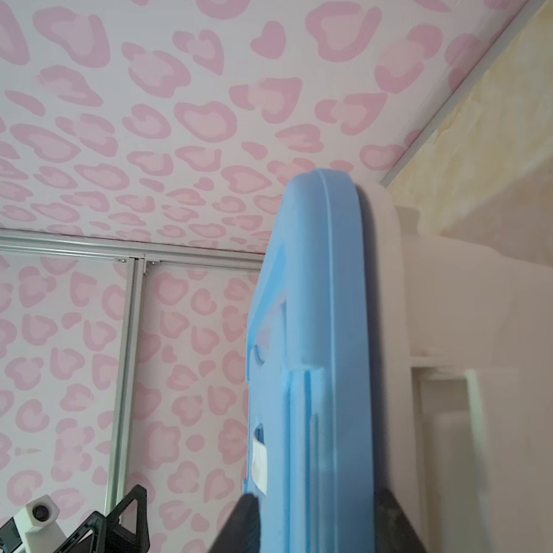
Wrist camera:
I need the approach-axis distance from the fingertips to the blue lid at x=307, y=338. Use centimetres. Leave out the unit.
2.1
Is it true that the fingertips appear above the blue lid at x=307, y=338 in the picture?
no
